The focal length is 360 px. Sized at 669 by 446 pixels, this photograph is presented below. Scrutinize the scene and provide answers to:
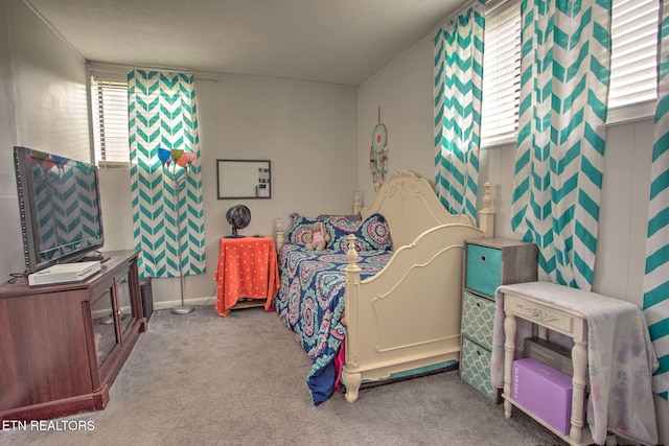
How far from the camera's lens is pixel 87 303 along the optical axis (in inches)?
76.7

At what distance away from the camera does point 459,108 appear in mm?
2561

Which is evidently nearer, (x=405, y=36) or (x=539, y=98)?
(x=539, y=98)

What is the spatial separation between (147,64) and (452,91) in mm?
2865

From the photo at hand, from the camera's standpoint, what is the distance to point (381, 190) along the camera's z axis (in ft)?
12.0

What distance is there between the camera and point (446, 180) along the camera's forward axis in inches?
106

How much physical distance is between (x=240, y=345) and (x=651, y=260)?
8.44ft

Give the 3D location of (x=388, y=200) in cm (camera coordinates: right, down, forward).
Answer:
(52, -22, 352)

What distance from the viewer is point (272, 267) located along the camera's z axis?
11.9ft

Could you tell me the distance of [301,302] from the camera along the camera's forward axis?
2836mm

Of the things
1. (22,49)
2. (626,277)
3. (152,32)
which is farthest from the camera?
(152,32)

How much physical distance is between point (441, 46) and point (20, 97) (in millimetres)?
2878

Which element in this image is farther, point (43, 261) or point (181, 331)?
point (181, 331)

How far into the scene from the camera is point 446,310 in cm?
231

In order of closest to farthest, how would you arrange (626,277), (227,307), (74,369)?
(626,277), (74,369), (227,307)

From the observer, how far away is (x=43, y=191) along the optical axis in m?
1.96

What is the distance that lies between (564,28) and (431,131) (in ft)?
3.97

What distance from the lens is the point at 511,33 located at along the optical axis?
88.8 inches

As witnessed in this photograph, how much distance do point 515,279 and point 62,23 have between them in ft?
11.6

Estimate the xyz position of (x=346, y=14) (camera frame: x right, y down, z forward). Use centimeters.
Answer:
(8, -148, 257)

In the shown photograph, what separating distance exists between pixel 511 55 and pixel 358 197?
2.20 m

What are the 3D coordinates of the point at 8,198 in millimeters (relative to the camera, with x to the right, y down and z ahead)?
(-1931, -143, 2158)
